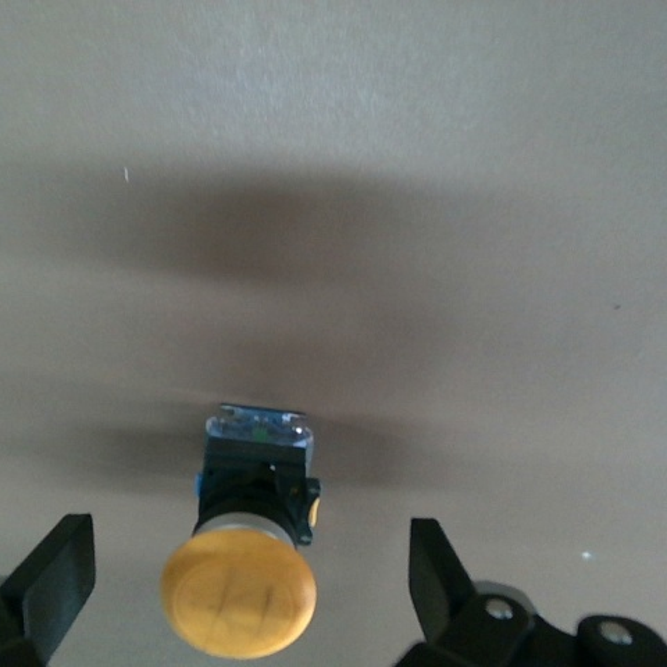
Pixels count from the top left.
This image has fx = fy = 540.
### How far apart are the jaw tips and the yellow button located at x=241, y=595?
roughly 3.6 cm

